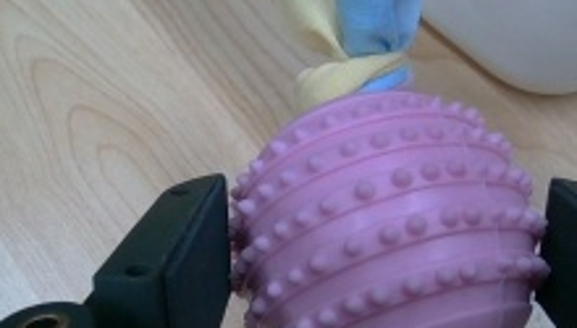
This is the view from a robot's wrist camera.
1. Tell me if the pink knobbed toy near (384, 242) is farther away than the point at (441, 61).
no
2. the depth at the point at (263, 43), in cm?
roughly 23.5 cm
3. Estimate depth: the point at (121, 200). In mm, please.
roughly 209 mm
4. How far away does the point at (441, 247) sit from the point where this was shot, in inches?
roughly 3.2 in
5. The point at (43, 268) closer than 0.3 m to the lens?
yes
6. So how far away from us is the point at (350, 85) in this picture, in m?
roughly 0.112 m
